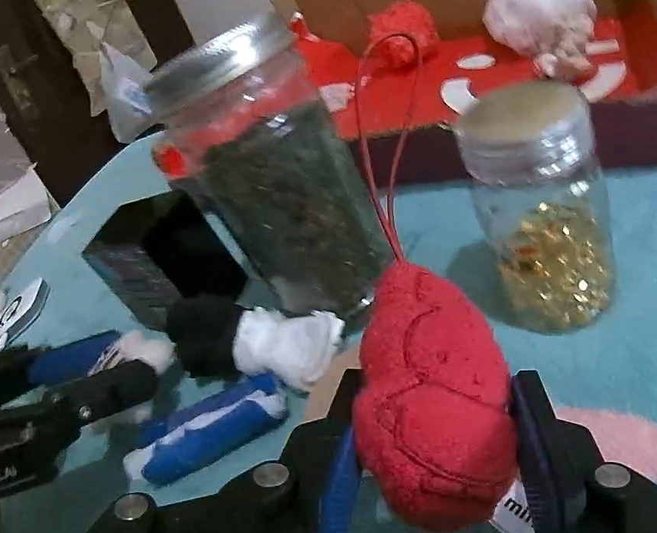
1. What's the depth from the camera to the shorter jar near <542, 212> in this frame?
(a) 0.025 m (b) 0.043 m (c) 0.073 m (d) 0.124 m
(d) 0.124 m
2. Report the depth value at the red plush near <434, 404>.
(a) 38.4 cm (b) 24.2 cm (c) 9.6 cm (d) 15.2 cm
(c) 9.6 cm
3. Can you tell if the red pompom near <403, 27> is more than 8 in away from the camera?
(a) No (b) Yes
(b) Yes
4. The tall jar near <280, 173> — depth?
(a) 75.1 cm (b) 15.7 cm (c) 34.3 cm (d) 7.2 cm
(b) 15.7 cm
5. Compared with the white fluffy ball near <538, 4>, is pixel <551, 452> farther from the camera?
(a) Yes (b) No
(b) No
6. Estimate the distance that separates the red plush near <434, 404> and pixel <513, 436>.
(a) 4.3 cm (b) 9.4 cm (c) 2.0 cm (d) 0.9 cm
(c) 2.0 cm
